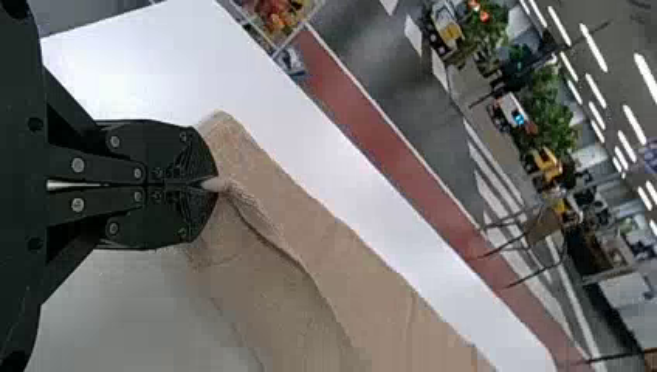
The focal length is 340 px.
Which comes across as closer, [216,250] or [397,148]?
[216,250]

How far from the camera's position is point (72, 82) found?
303 millimetres

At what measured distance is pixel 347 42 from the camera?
3613mm

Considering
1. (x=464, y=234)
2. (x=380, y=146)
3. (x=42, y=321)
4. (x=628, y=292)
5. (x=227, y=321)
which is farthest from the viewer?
(x=628, y=292)

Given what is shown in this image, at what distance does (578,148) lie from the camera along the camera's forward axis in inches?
314.23

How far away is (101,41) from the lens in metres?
0.34

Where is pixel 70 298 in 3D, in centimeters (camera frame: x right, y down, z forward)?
(-18.0, 7.9, 23.1)

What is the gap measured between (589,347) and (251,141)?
6708mm

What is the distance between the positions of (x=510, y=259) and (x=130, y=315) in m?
4.71

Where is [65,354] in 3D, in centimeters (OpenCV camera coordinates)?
(-17.1, 11.1, 21.6)

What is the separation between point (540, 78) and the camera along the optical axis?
839.1 cm

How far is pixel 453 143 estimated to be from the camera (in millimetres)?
4807

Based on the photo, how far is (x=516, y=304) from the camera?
3627 millimetres

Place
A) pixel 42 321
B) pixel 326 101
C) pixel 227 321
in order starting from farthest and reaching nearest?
pixel 326 101, pixel 227 321, pixel 42 321

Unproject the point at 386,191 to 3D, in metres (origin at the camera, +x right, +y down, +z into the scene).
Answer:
(0.113, 0.013, 0.656)

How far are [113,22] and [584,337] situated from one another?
690.6cm

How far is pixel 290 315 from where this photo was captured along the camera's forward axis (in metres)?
0.33

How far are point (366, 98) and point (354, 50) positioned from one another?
769mm

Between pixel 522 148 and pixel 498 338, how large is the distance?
9.02m

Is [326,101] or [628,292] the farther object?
[628,292]

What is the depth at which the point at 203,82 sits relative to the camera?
1.396 feet

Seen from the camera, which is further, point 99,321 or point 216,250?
point 216,250

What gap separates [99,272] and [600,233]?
366.04 inches
